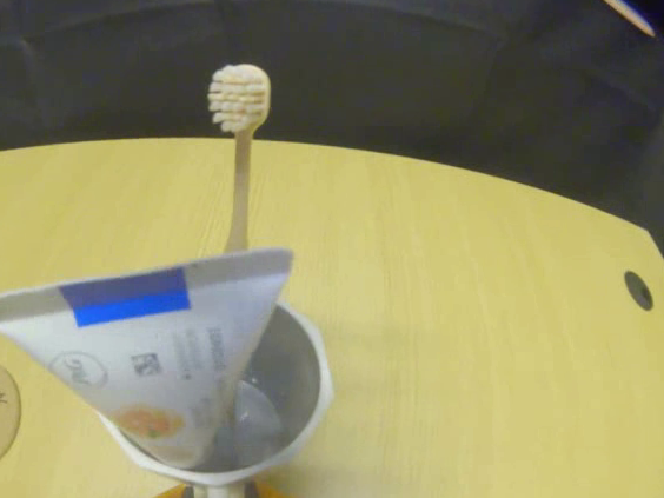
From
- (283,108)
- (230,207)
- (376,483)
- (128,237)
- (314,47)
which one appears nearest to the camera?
(376,483)

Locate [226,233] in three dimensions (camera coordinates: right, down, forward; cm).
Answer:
(-8.7, -1.6, 30.9)

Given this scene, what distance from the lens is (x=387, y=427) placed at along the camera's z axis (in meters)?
0.209

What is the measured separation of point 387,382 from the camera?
0.232 meters

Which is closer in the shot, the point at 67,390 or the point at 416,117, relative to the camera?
the point at 67,390

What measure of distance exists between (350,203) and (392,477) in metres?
0.269

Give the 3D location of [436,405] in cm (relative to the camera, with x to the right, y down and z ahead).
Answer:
(7.5, 11.0, 22.5)

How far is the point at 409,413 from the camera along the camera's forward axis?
8.57 inches

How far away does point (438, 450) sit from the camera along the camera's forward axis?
0.661ft

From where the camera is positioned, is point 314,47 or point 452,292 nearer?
point 452,292

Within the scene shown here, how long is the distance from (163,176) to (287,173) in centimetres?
13.1

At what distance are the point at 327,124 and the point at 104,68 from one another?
1.012 feet

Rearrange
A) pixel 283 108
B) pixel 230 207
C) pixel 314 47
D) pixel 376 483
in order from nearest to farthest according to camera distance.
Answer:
pixel 376 483 < pixel 230 207 < pixel 314 47 < pixel 283 108

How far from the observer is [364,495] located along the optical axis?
17.4 cm

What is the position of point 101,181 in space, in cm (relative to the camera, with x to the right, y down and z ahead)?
(-23.8, -9.3, 34.7)

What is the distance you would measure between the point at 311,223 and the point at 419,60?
272 millimetres

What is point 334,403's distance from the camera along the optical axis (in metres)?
0.215

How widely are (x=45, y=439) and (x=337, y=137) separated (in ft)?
1.543

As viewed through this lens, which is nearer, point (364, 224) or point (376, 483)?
point (376, 483)

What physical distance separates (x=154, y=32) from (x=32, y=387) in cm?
46.0

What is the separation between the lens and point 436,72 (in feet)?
1.309

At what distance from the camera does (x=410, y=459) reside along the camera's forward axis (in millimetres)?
195

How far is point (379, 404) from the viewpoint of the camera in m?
0.220
